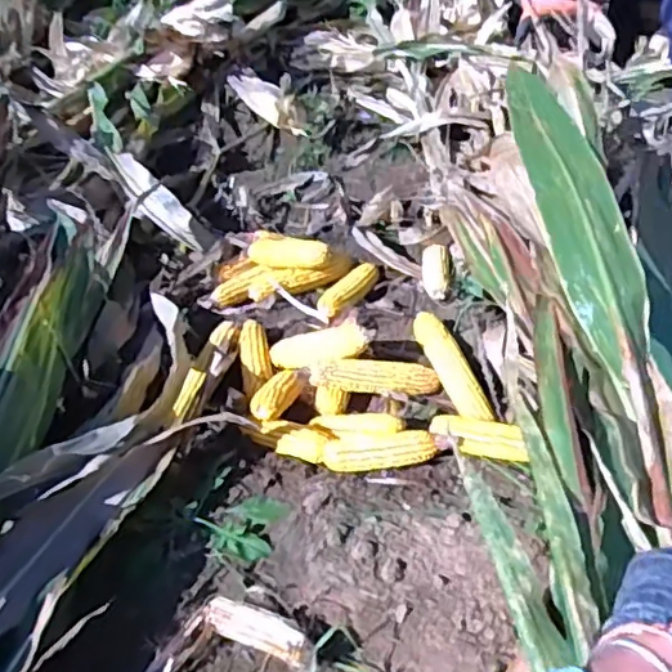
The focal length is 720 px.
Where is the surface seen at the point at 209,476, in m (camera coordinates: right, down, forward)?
(-0.178, 0.198, 1.033)

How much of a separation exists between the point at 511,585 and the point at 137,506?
0.494m

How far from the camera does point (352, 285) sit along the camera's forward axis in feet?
4.543

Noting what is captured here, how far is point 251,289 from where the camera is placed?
139.8 cm

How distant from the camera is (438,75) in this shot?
6.829 feet

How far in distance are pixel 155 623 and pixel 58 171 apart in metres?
1.274

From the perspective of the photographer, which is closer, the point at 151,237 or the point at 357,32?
the point at 151,237

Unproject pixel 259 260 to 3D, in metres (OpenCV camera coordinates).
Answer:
(-0.151, -0.149, 1.428)

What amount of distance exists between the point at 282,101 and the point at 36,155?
63.0cm

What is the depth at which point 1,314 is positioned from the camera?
1229mm

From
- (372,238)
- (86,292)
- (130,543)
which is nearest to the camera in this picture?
(130,543)

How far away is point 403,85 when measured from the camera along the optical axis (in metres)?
2.099

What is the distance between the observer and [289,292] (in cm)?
138.4

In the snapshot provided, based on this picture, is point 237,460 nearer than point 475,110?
Yes

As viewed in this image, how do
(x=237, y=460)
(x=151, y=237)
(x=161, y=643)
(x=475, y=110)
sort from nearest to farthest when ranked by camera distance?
1. (x=161, y=643)
2. (x=237, y=460)
3. (x=151, y=237)
4. (x=475, y=110)

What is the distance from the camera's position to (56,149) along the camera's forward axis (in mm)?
1825

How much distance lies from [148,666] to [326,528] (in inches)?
10.17

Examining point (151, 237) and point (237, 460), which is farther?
point (151, 237)

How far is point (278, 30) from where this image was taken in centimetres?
249.2

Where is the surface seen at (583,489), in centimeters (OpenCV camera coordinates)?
(30.1, 18.6, 88.1)

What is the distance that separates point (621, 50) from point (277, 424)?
1704mm

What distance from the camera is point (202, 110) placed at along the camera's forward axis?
2038 millimetres

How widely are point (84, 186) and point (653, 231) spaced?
1193 millimetres
